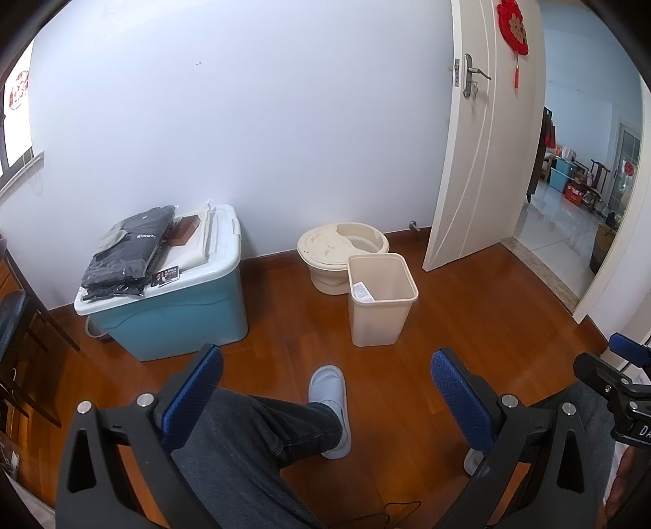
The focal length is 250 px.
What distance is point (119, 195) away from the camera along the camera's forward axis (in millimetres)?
707

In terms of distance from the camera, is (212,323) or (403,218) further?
(403,218)

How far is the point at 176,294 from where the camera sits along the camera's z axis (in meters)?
0.63

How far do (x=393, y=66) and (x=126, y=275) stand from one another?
1.22 m

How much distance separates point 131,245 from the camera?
58.3 centimetres

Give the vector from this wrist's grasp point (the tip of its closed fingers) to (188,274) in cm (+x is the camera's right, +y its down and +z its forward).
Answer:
(-36.7, -3.4, 47.9)

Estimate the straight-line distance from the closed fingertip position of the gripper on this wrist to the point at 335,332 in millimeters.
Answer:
832

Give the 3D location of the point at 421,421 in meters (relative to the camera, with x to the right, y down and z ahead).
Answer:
(0.305, 0.463, 0.645)

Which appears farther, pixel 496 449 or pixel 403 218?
pixel 403 218

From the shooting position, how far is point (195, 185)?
83.6cm

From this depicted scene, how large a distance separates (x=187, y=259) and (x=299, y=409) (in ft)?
1.65

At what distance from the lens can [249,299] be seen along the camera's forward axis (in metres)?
1.08

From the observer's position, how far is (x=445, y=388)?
93 millimetres

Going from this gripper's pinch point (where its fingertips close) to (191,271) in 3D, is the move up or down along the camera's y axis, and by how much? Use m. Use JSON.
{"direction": "up", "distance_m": 0.043}

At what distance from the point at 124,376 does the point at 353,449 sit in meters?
0.93

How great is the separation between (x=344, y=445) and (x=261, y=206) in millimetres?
933

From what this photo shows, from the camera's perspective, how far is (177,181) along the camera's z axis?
0.80 m

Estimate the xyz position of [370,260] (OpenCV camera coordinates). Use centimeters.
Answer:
(16.6, -4.9, 89.4)

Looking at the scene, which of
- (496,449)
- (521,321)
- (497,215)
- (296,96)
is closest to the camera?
(496,449)

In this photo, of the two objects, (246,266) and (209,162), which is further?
(246,266)

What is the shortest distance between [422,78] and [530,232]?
5.171 feet

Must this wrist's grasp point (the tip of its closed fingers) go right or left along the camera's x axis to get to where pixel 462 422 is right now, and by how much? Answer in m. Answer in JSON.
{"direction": "right", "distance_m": 0.055}

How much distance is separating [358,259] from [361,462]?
67.1cm

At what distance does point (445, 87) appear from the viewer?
85.6cm

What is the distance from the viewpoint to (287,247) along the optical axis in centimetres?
119.5

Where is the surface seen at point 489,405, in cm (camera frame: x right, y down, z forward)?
(5.8, 4.6, 6.5)

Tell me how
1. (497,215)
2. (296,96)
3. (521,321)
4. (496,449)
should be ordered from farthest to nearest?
1. (497,215)
2. (521,321)
3. (296,96)
4. (496,449)
